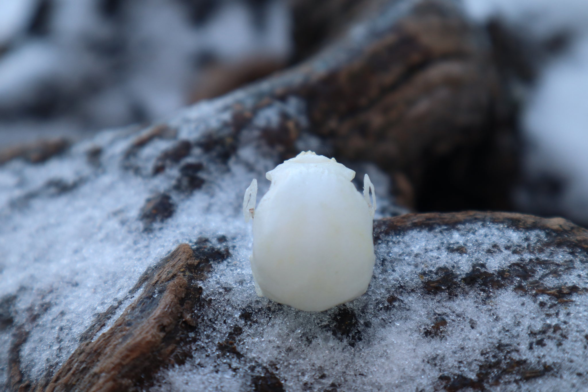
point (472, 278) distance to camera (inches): 3
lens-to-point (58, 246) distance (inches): 4
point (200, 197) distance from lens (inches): 4
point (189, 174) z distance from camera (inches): 4
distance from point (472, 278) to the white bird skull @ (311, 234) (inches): 1
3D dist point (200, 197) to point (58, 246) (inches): 1
